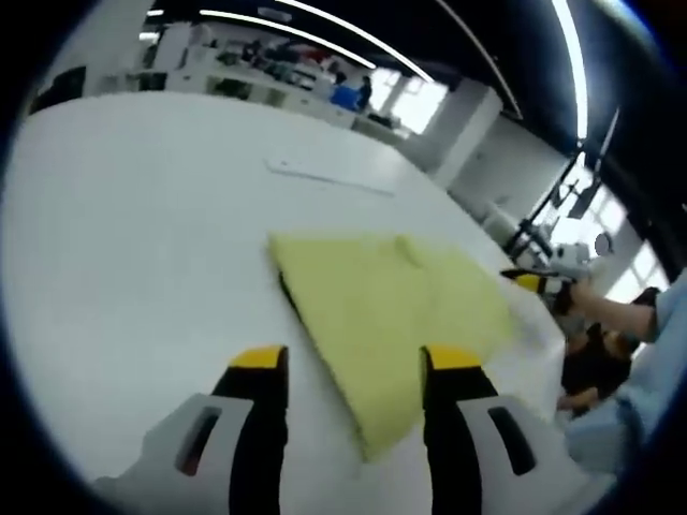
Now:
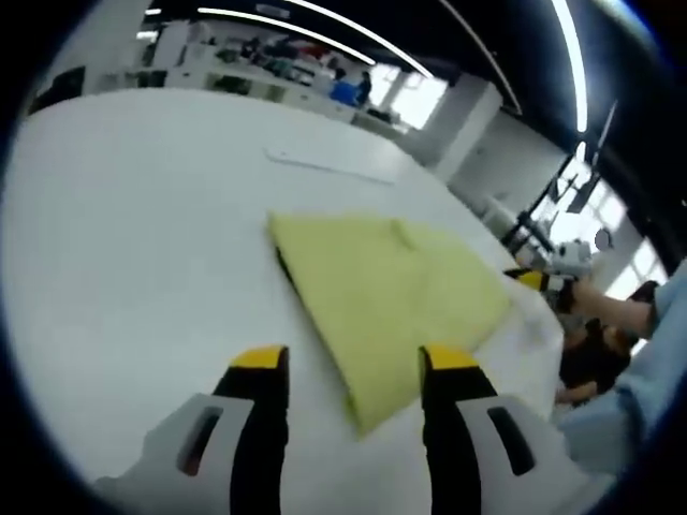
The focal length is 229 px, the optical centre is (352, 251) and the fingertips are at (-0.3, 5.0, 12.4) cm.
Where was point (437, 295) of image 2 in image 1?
[440, 311]
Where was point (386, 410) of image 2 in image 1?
[390, 434]
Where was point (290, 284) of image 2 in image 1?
[292, 308]
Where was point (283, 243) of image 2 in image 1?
[286, 267]
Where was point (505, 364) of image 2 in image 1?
[506, 373]
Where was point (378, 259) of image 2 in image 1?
[382, 278]
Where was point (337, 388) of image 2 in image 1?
[340, 410]
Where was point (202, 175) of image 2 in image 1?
[199, 188]
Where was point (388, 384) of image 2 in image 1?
[391, 402]
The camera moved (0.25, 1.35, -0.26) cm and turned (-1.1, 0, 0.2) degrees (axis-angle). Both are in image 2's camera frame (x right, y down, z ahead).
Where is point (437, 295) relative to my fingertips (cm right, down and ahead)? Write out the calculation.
Same point in image 1: (440, 311)
Lens distortion: too large to triangulate
Depth ≈ 26.5 cm
Right of the camera ≈ 10.5 cm
Down from the camera ≈ 5.4 cm
Offset = (right, down, depth) − fingertips = (10.5, 5.4, 26.5) − (-0.3, 5.0, 12.4) = (10.8, 0.4, 14.1) cm
Between the fingers? no
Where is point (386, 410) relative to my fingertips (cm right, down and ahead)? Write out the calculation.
Same point in image 1: (390, 434)
Lens distortion: too large to triangulate
Depth ≈ 13.5 cm
Right of the camera ≈ 2.5 cm
Down from the camera ≈ 11.5 cm
Offset = (right, down, depth) − fingertips = (2.5, 11.5, 13.5) − (-0.3, 5.0, 12.4) = (2.8, 6.5, 1.1) cm
Between the fingers? no
